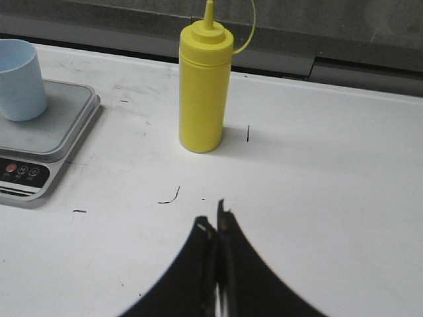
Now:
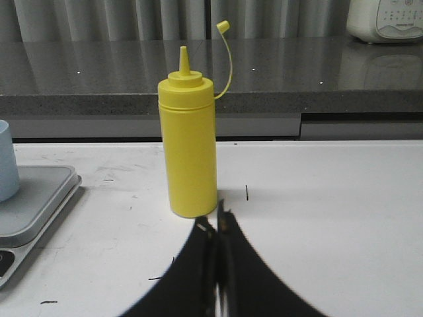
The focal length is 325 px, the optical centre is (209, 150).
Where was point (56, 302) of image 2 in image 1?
[85, 211]
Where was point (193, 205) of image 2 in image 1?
[200, 143]
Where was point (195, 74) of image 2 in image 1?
[218, 27]
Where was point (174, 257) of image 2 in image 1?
[179, 187]
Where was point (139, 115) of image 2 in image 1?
[155, 33]
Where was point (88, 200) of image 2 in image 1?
[107, 120]
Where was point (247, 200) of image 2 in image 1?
[247, 141]
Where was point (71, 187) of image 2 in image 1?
[91, 108]
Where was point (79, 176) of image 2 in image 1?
[98, 96]
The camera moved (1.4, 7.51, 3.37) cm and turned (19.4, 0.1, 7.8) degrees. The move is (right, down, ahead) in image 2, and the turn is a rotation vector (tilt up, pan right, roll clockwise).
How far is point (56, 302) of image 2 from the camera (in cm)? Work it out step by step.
Match in image 1: (85, 211)
Lens distortion: small
Without the rotation = (85, 211) rotated by (-19.4, -0.1, -7.8) degrees = (85, 358)
Parallax in y = 358 - 302 = 56 px
Pixels from centre = 358 - 150 = 208 px
Depth = (focal length * move down - pixels from centre * move ahead) / parallax = (325 * 7.51 - 208 * 3.37) / 56 = (2440.75 - 700.96) / 56 = 1739.79 / 56 = 31.1 cm
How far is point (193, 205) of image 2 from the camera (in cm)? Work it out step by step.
Match in image 1: (200, 143)
Lens distortion: small
Without the rotation = (200, 143) rotated by (-19.4, -0.1, -7.8) degrees = (206, 258)
Parallax in y = 258 - 205 = 53 px
Pixels from centre = 258 - 150 = 108 px
Depth = (focal length * move down - pixels from centre * move ahead) / parallax = (325 * 7.51 - 108 * 3.37) / 53 = (2440.75 - 363.96) / 53 = 2076.79 / 53 = 39.2 cm
